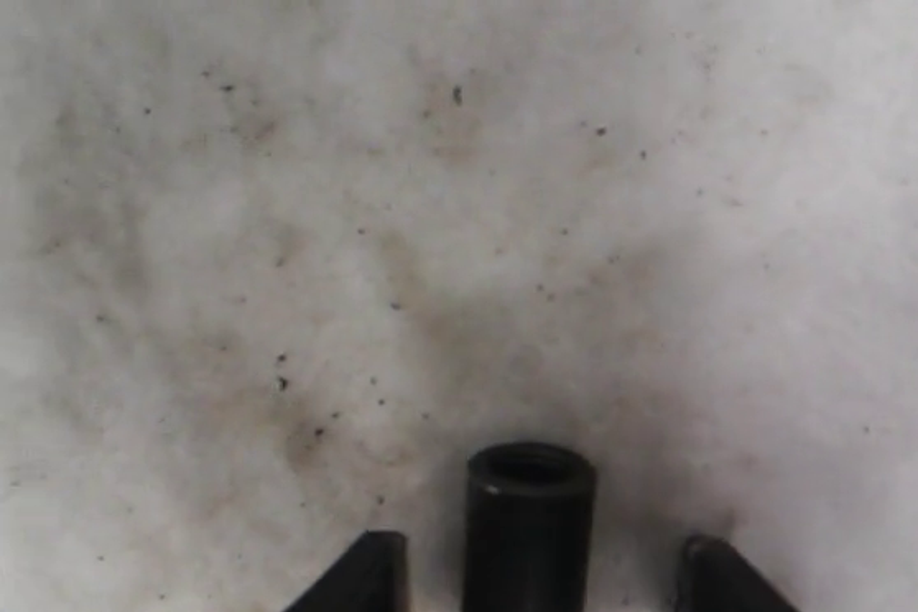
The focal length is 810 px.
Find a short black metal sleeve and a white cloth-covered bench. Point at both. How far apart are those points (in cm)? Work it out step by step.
Short black metal sleeve: at (527, 594), depth ≈ 11.1 cm
White cloth-covered bench: at (741, 247), depth ≈ 11.1 cm
Difference in the image plane ≈ 5.6 cm
Depth difference = 11.1 - 11.1 = 0.0 cm
Straight-line distance = sqrt(difference in the image plane^2 + depth difference^2) = sqrt(5.6^2 + 0.0^2) = 5.6 cm
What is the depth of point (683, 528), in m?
0.122
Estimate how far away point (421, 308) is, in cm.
11.9
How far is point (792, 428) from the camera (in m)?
0.116
